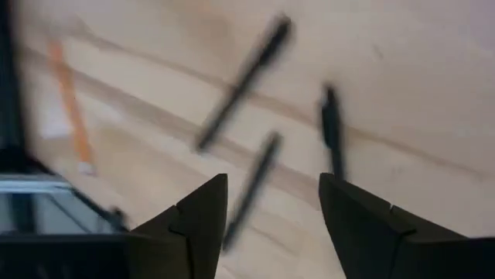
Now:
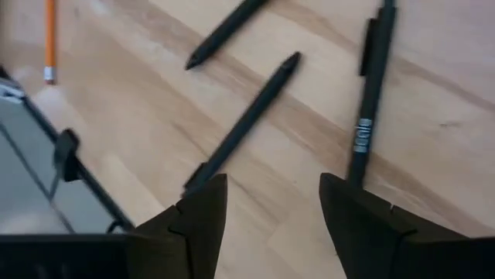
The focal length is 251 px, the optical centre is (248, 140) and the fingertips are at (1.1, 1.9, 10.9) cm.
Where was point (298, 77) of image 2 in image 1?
[283, 148]
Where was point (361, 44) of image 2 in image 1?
[321, 122]
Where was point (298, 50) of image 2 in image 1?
[276, 129]
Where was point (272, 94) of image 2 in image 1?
[266, 162]
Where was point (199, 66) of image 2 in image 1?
[203, 149]
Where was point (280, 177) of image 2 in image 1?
[287, 221]
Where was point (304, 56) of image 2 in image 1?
[282, 132]
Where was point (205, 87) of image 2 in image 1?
[212, 164]
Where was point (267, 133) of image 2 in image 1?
[269, 192]
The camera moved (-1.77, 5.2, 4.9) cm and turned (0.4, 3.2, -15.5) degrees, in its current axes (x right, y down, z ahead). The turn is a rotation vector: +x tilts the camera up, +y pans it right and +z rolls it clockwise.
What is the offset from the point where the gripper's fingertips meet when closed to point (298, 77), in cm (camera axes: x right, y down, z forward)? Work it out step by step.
Match in image 1: (283, 148)
Lens distortion: small
Corrected for the turn = (283, 148) rotated by (-0.4, -3.2, 15.5) degrees = (265, 157)
Parallax in y = 157 - 77 = 80 px
Pixels from centre = 157 - 140 = 17 px
Depth = (focal length × move down - pixels from centre × move ahead) / parallax = (251 × 5.2 - 17 × 4.9) / 80 = (1305.2 - 83.3) / 80 = 1221.9 / 80 = 15.3 cm
Right of the camera = (x - centre x) × depth / focal length = (298 - 248) × 15.3 / 251 = 3.0 cm
Down from the camera = (y - centre y) × depth / focal length = (77 - 140) × 15.3 / 251 = -3.8 cm
From the fingertips = (right, down, depth) - fingertips = (3.0, -3.8, 15.3) - (1.1, 1.9, 10.9) = (1.9, -5.7, 4.4) cm
Between the fingers? no
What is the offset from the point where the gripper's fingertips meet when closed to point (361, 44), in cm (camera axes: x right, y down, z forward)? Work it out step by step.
Match in image 1: (321, 122)
Lens distortion: small
Corrected for the turn = (321, 122) rotated by (-0.4, -3.2, 15.5) degrees = (308, 142)
Parallax in y = 142 - 44 = 98 px
Pixels from centre = 142 - 140 = 2 px
Depth = (focal length × move down - pixels from centre × move ahead) / parallax = (251 × 5.2 - 2 × 4.9) / 98 = (1305.2 - 9.8) / 98 = 1295.4 / 98 = 13.2 cm
Right of the camera = (x - centre x) × depth / focal length = (361 - 248) × 13.2 / 251 = 5.9 cm
Down from the camera = (y - centre y) × depth / focal length = (44 - 140) × 13.2 / 251 = -5.0 cm
From the fingertips = (right, down, depth) - fingertips = (5.9, -5.0, 13.2) - (1.1, 1.9, 10.9) = (4.8, -6.9, 2.3) cm
Between the fingers? no
